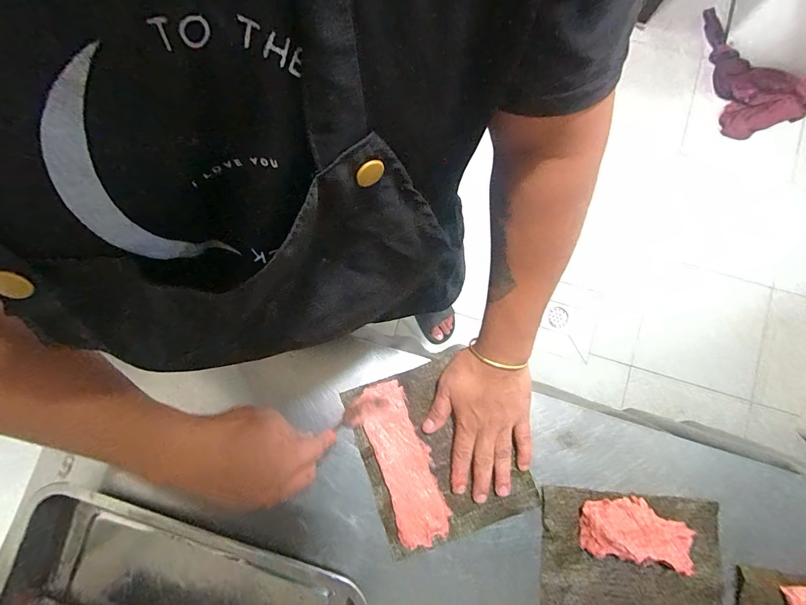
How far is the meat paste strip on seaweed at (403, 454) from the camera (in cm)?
45.3
